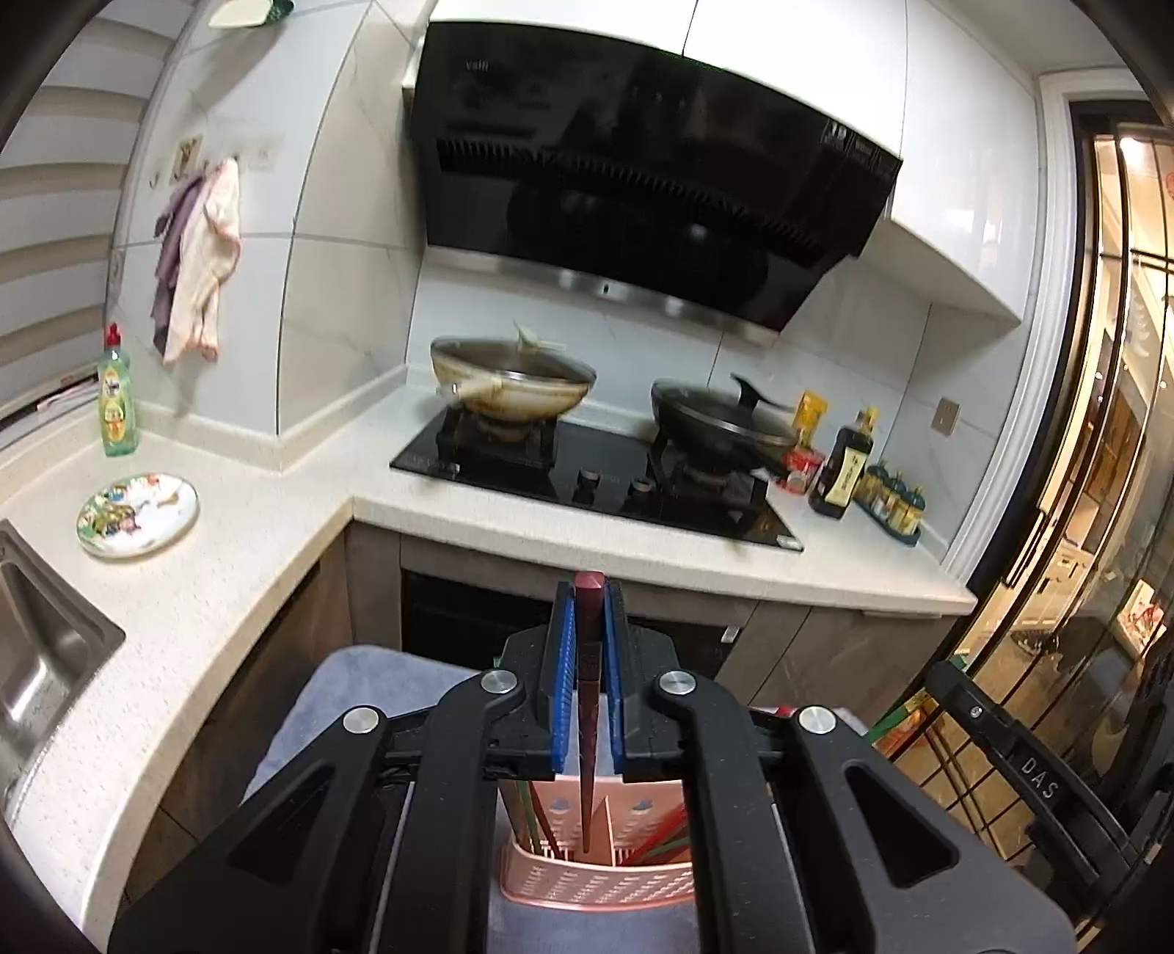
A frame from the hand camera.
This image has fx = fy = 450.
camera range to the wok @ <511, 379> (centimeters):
70.9
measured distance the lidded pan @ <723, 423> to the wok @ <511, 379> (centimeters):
37.5
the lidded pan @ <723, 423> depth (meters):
0.773
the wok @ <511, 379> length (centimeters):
28.8
